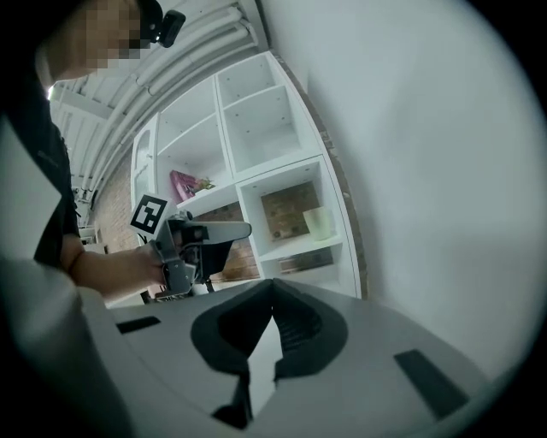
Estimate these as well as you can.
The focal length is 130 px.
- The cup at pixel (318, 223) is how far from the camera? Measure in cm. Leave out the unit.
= 37.0
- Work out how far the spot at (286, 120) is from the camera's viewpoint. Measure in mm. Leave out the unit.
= 555
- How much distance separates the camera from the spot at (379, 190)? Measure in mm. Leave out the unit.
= 345
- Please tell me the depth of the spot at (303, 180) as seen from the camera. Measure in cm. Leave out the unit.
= 53.0
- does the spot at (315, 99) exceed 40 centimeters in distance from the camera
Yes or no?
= yes
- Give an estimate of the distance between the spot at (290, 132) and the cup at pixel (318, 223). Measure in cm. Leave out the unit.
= 50.2
